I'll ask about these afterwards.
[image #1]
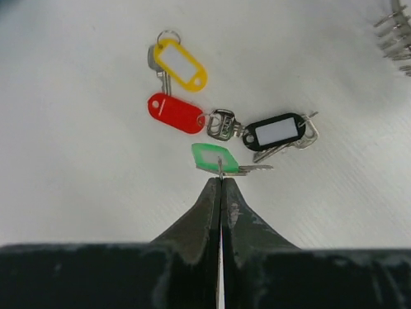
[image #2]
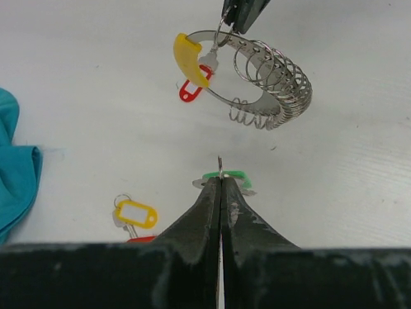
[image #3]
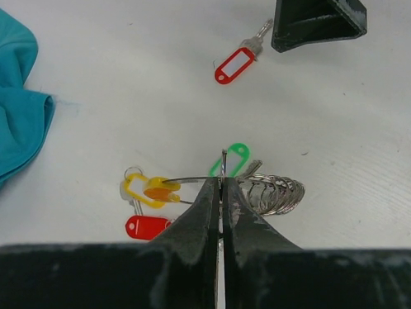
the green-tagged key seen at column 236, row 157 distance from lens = 12.3 in
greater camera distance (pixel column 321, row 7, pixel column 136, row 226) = pixel column 136, row 226
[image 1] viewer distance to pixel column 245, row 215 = 3.9 in
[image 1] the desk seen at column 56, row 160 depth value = 11.3 in
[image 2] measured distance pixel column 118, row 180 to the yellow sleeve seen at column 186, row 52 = 7.9 in
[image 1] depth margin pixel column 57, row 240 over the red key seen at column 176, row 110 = 1.9 in
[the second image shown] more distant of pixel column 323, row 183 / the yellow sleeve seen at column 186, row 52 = pixel column 323, row 183
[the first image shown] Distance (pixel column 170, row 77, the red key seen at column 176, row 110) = 1.0 in
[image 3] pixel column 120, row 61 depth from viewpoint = 14.6 in
